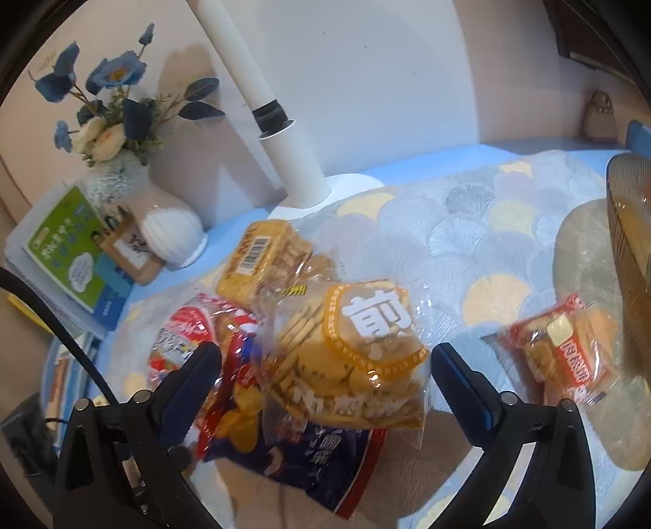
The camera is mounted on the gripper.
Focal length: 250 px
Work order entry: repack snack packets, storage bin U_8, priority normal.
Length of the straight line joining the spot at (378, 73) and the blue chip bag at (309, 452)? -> The blue chip bag at (309, 452) lies at a distance from the spot at (378, 73) of about 35.9 cm.
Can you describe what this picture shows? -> A gripper with two black jaws reaches over a table holding several packaged snacks, with a vase of flowers and a white pole behind them.
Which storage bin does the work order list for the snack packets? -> The work order lists storage bin U_8.
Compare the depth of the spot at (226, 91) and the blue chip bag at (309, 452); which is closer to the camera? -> Of the spot at (226, 91) and the blue chip bag at (309, 452), the lower depth value goes to the blue chip bag at (309, 452).
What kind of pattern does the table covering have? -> It has a repeating pattern of overlapping fan or scallop shapes.
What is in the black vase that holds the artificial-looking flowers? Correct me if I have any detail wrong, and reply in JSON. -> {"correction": "The vase is white, not black", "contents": "blue and cream flowers with dark blue leaves"}
